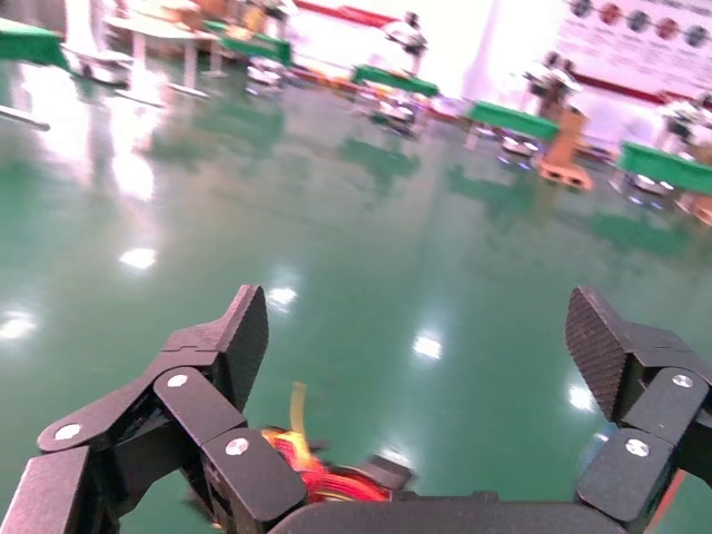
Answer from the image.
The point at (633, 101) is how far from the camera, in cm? 506.6 cm.
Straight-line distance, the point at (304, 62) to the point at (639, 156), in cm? 406.7 cm.
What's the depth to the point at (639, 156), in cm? 381.5 cm.
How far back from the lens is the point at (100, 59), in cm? 457.1 cm.
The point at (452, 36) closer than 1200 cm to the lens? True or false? True.
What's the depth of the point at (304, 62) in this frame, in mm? 6095 mm.
